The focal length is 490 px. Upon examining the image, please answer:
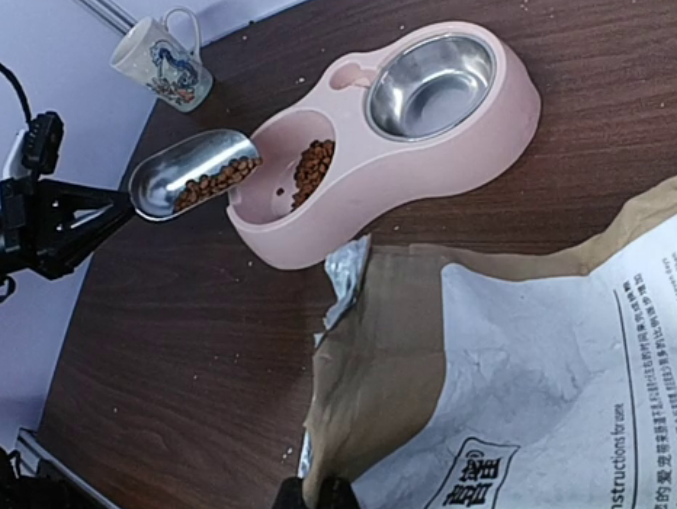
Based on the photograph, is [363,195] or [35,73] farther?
[35,73]

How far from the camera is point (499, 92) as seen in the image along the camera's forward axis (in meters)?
0.34

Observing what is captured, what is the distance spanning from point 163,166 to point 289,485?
364 mm

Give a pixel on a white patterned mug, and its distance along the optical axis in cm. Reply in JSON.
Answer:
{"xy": [164, 64], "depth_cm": 62.5}

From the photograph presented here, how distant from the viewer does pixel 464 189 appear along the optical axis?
14.86 inches

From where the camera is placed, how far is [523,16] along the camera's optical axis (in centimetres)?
41.2

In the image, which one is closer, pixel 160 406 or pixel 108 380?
pixel 160 406

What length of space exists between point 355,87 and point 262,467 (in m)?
0.34

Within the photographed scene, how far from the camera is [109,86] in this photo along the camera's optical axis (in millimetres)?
785

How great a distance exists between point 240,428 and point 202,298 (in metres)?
0.15

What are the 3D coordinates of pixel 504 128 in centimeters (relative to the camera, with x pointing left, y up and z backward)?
(-12.5, 9.2, -34.7)

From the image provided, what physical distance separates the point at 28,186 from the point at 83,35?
0.56m

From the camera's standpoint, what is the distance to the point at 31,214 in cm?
33.8

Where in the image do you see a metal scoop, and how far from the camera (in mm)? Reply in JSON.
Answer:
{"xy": [191, 173], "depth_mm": 401}

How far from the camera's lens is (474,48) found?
378 mm

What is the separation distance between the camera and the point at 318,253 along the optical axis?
16.90 inches

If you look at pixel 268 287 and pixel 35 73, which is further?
pixel 35 73

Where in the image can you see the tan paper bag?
[593, 367]

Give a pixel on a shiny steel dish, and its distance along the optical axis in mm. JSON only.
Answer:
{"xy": [430, 85], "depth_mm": 422}

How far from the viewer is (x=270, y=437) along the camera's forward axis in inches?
15.21

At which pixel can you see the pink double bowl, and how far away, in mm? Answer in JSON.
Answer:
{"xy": [491, 143], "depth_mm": 349}

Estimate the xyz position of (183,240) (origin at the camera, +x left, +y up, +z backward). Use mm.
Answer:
(185, 16, -571)
